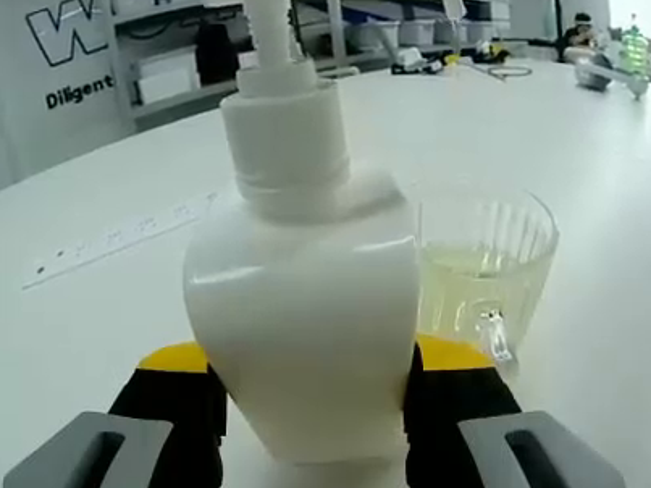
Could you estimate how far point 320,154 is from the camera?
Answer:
About 7.2 centimetres
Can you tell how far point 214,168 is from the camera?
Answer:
About 47.4 centimetres
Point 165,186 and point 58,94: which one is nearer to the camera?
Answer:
Point 165,186
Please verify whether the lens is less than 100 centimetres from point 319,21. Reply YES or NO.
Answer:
NO
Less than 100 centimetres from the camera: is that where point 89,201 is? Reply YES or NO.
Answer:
YES
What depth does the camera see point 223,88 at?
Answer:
About 193.3 centimetres
